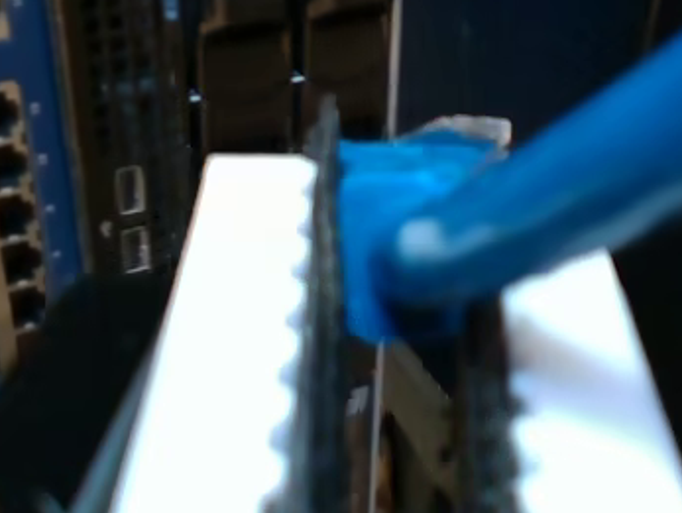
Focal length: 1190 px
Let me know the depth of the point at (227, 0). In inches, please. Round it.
12 inches
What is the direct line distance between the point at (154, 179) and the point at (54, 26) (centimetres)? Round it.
5 centimetres
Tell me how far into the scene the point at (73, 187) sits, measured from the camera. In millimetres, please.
319 millimetres
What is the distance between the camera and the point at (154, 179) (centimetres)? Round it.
32 centimetres
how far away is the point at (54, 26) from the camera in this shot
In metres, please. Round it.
0.29 metres
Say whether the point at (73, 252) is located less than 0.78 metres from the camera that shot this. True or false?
true
